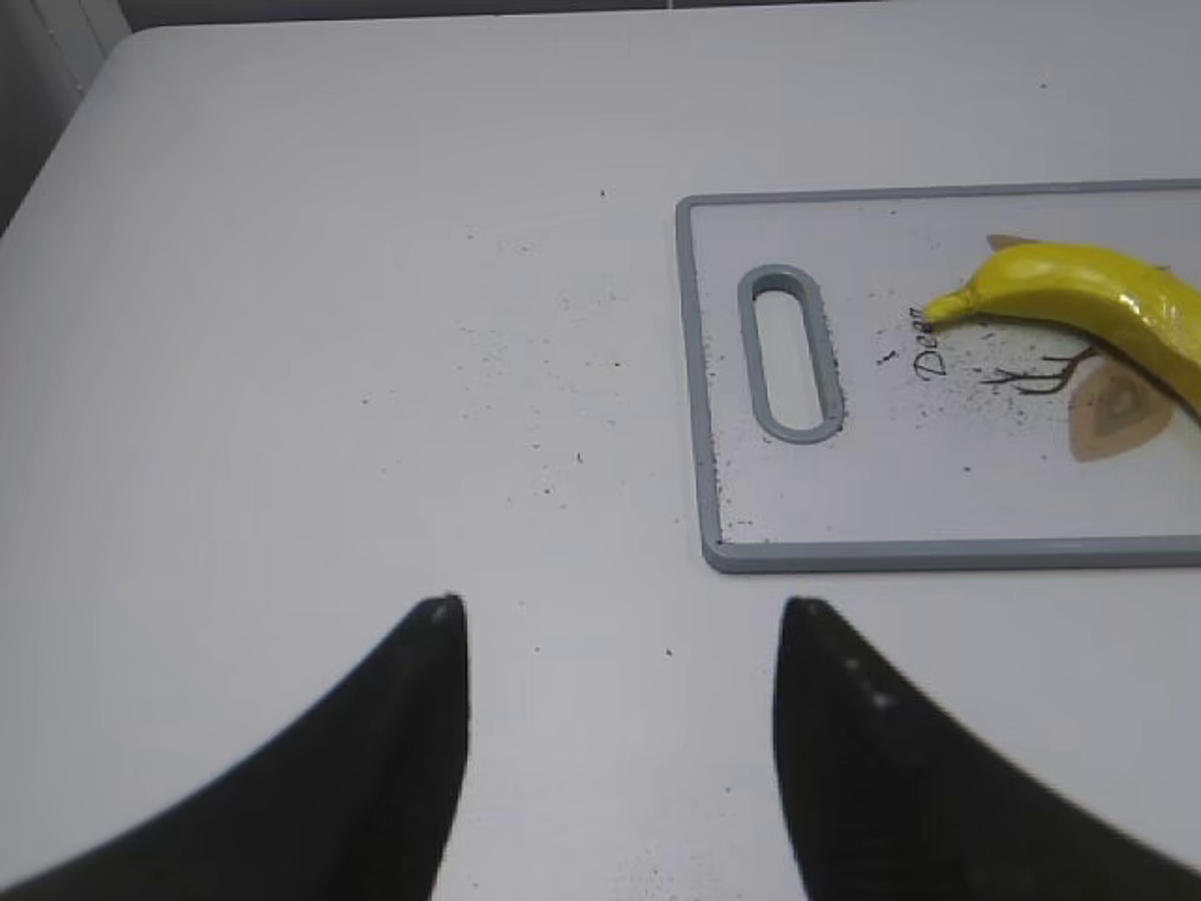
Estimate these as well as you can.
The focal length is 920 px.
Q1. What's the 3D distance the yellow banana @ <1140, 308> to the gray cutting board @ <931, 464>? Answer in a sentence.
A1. The distance from the yellow banana @ <1140, 308> to the gray cutting board @ <931, 464> is 11.8 cm.

